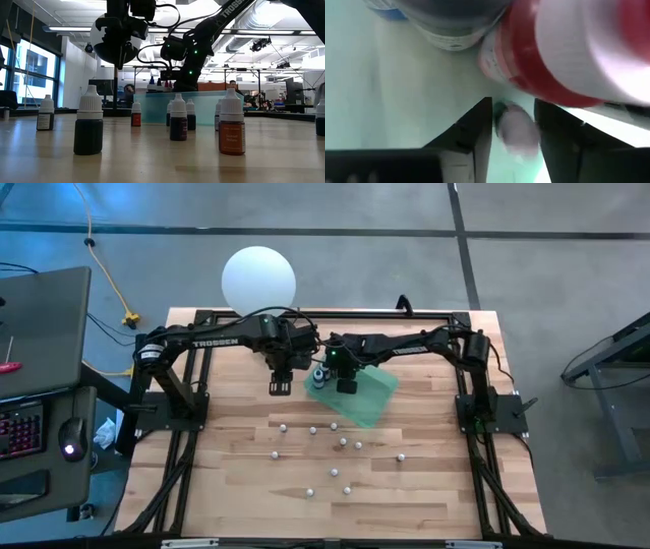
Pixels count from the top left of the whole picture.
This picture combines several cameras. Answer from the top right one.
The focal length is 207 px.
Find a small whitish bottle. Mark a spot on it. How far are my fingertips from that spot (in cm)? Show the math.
Where the fingertips would meet: pixel (515, 105), depth ≈ 10.9 cm
Small whitish bottle: pixel (517, 132), depth ≈ 9.8 cm
Forward = object depth - fingertip depth = 9.8 - 10.9 = -1.1 cm
Right of the fingertips ≈ 0.0 cm
Down from the fingertips ≈ 1.1 cm
Total distance = sqrt(forward^2 + right^2 + down^2) = sqrt((-1.1)^2 + 0.0^2 + 1.1^2) = 1.6 cm
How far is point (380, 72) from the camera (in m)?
0.110
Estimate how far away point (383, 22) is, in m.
0.110
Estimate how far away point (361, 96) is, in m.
0.109
